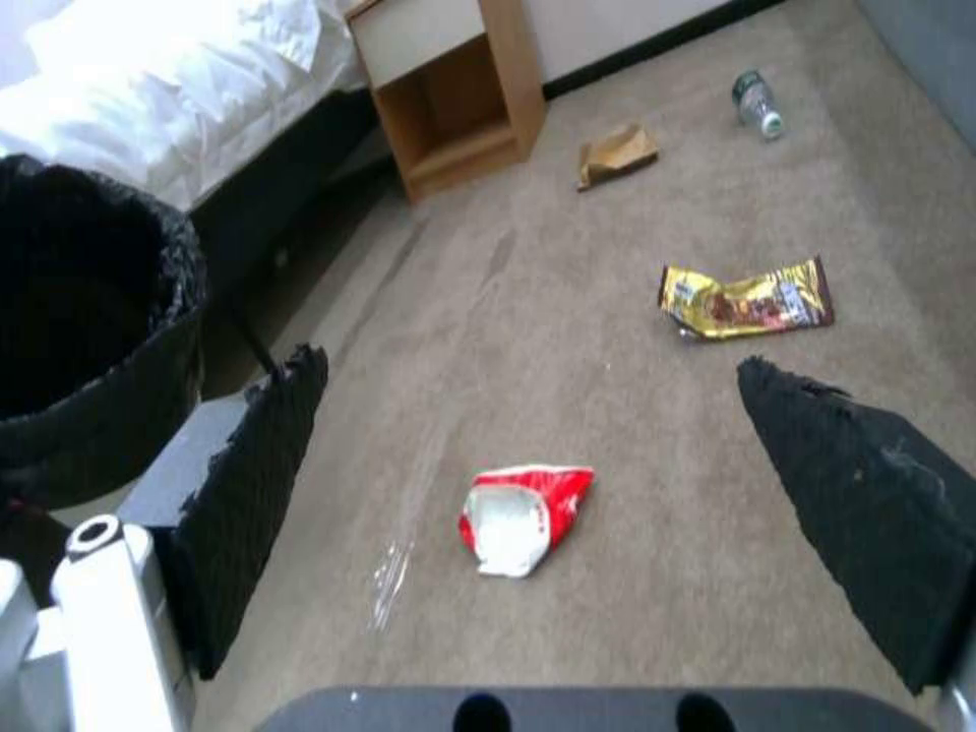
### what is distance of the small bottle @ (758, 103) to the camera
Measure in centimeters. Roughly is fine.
93 cm

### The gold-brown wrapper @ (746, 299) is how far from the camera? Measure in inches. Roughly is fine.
25 in

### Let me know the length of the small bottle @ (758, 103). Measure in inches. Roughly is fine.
6 in

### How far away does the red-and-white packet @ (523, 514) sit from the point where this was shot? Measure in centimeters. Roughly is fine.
55 cm

